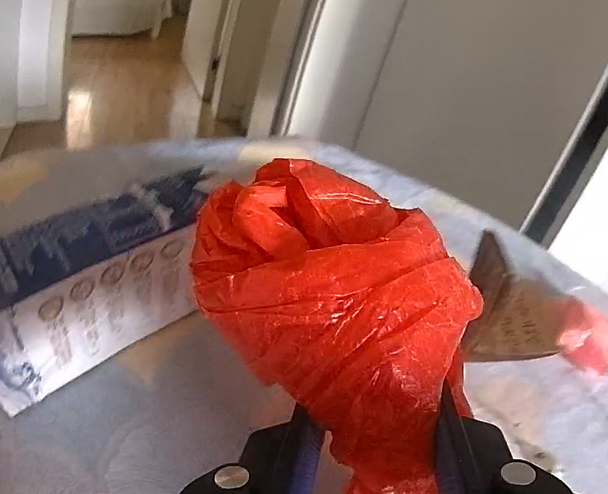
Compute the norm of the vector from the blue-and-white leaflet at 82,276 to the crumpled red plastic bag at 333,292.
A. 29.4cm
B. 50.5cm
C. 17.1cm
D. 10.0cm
D
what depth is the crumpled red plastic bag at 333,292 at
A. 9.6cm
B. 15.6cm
A
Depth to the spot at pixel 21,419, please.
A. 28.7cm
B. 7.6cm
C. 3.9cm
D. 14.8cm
D
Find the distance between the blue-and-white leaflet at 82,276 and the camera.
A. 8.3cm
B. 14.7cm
B
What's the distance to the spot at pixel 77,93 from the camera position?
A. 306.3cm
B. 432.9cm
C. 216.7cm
C
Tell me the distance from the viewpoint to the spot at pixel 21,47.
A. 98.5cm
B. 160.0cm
B
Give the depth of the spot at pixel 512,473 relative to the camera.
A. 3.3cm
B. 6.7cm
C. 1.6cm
B
